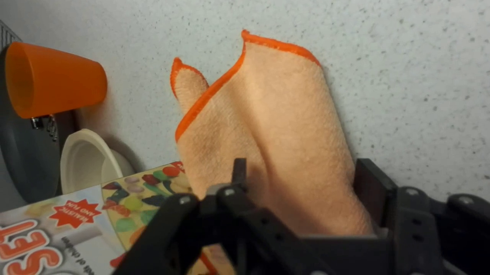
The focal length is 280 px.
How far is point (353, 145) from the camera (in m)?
0.182
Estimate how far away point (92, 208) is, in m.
0.191
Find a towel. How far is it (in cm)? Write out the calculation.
Position in the image: (261, 117)
Endpoints: (186, 171), (339, 121)
Apparent size = √((339 − 186)² + (171 − 121)²) = 161 px
Real size ≈ 10.1 cm
Distance from the camera = focal length × real size / apparent size = 280 × 10.1 / 161 = 17.6 cm
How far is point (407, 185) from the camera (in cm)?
16.7
